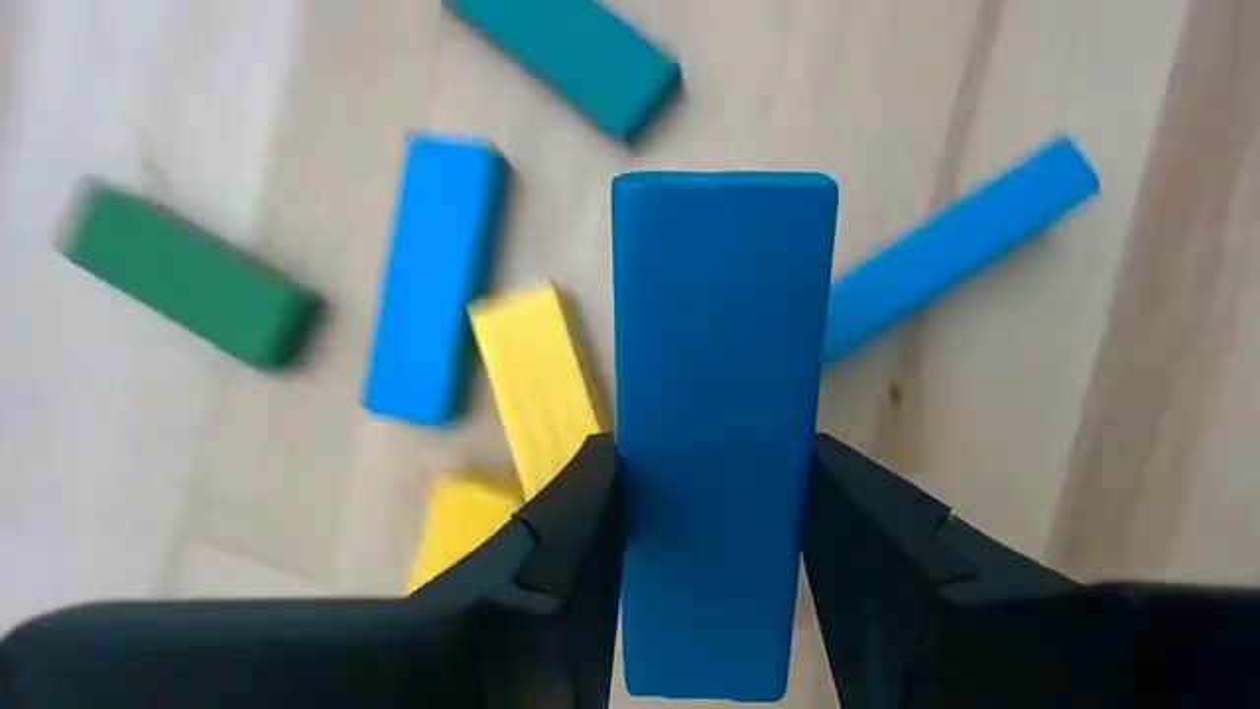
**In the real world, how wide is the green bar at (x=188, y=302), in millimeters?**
27 mm

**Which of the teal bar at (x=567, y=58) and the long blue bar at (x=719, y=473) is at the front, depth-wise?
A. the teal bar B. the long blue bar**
B. the long blue bar

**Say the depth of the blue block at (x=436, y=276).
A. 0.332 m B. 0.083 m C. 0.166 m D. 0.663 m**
C. 0.166 m

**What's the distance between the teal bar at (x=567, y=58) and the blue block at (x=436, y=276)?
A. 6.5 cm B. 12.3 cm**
A. 6.5 cm

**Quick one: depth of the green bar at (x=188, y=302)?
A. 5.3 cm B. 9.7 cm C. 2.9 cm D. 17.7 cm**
D. 17.7 cm

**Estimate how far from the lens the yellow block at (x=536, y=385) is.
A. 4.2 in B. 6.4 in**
B. 6.4 in

